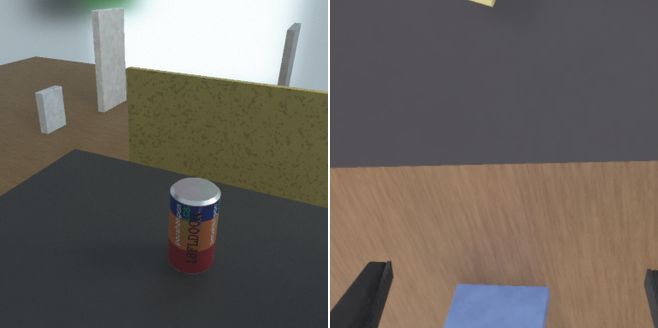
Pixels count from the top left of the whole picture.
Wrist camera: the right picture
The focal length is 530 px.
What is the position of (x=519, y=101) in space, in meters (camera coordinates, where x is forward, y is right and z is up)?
(0.346, 0.017, 0.041)

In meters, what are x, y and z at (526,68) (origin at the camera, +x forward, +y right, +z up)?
(0.328, 0.021, 0.059)

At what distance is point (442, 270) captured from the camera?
206.9cm

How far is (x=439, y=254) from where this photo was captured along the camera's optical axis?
6.583 feet

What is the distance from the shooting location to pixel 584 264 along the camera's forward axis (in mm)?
1870

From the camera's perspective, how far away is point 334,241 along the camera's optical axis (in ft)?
6.836

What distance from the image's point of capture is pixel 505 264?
6.437ft

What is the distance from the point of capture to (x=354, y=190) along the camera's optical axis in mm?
1865

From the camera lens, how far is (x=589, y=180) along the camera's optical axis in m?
1.609

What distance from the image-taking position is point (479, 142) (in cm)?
37.6

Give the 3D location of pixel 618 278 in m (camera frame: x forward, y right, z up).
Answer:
(1.883, 0.444, -0.408)

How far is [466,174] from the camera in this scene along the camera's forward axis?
67.03 inches

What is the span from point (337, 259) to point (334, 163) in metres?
1.851

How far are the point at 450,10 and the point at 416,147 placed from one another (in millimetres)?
115
